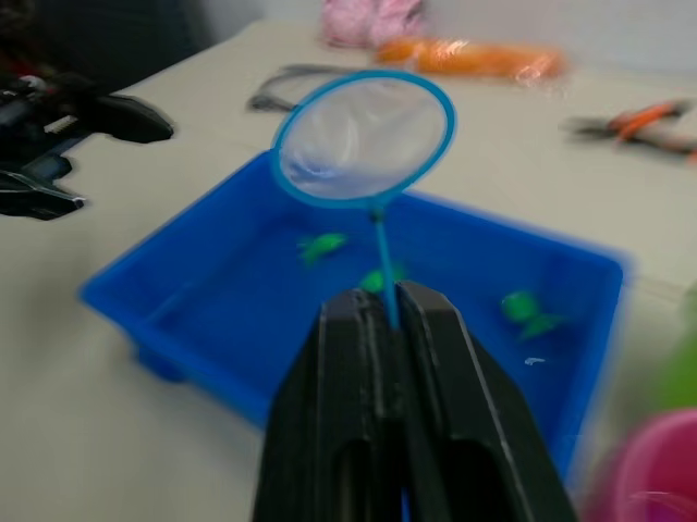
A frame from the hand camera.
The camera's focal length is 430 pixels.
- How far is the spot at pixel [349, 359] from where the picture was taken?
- 64 mm
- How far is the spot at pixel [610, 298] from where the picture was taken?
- 231 mm
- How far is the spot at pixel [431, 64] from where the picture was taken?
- 655 mm
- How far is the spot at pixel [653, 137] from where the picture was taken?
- 486 mm
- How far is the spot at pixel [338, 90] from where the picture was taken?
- 188 mm
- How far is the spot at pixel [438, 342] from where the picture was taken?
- 67 mm
